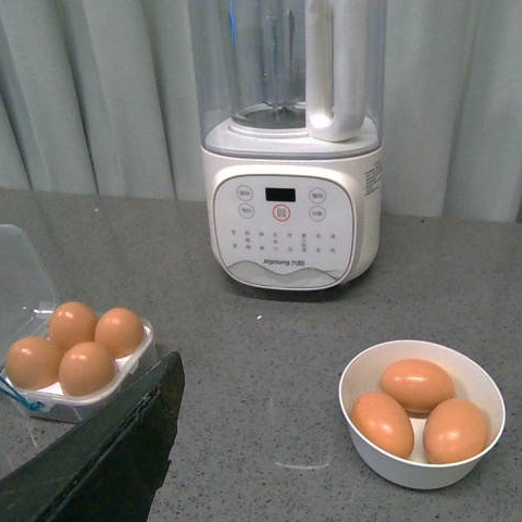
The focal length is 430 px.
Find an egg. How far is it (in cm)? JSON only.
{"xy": [377, 415], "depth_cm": 31.3}
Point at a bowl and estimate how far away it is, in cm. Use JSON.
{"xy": [411, 472], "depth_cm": 28.8}
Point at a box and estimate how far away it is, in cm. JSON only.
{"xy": [13, 298], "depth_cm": 39.5}
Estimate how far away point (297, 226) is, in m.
0.450
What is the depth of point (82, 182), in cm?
79.4
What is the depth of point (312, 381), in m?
0.400
